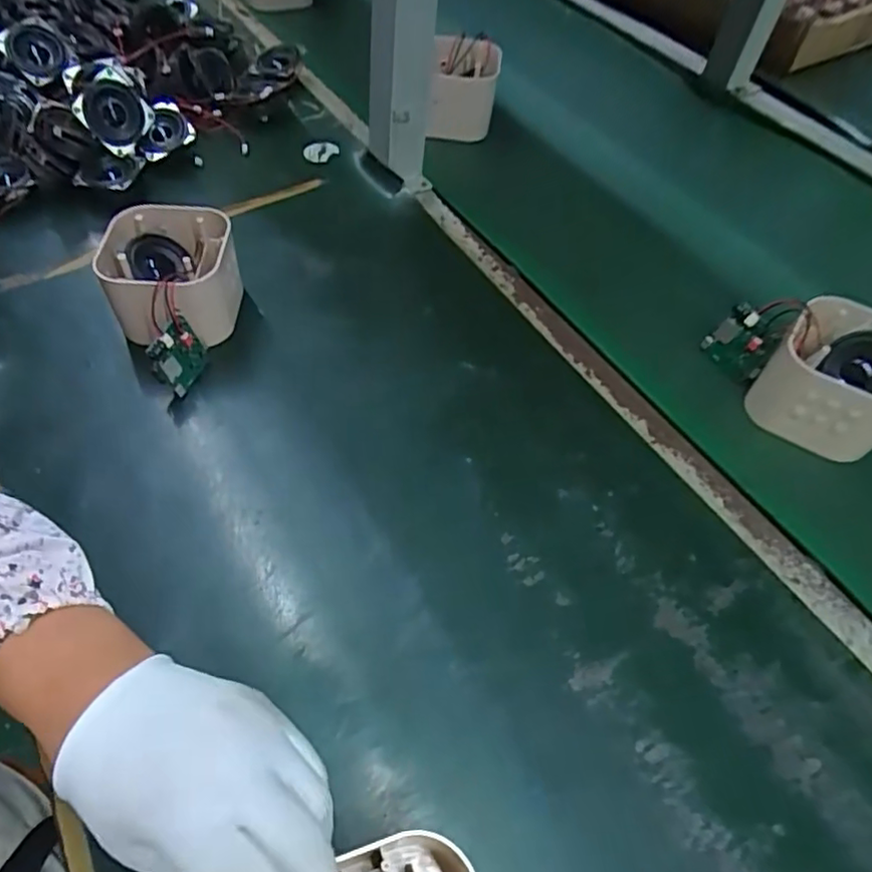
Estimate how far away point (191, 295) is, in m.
0.422
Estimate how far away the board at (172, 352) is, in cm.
43.3
